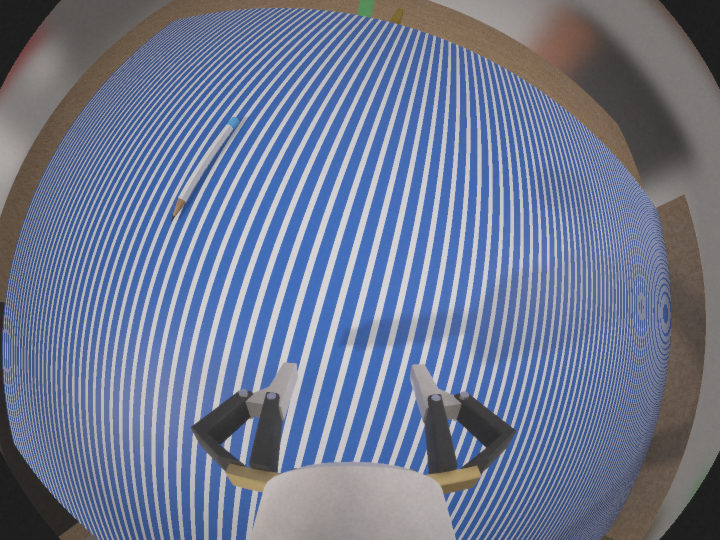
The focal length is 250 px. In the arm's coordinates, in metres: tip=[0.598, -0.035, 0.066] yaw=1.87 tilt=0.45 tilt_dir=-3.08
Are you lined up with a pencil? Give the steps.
Pencil: at (204, 164)
Going straight down, the gripper lands at: (348, 362)
Error right in the picture ≈ -0.136 m
Error up in the picture ≈ 0.159 m
Picture right, in the arm's axes = (cos(yaw), sin(yaw)) = (cos(1.87), sin(1.87)) = (-0.295, 0.956)
Picture up, in the arm's axes = (-sin(yaw), cos(yaw)) = (-0.956, -0.295)
Move = error right × picture right + error up × picture up = -0.136 × (-0.295, 0.956) + 0.159 × (-0.956, -0.295) = (-0.112, -0.177) m
Goal = tip + move = (0.598, -0.035) + (-0.112, -0.177) = (0.486, -0.212) m
Length of the move = √((-0.112)² + (-0.177)²) = 0.209 m
Lined up (within 0.02 m)? 0.209 ≥ 0.02, so no
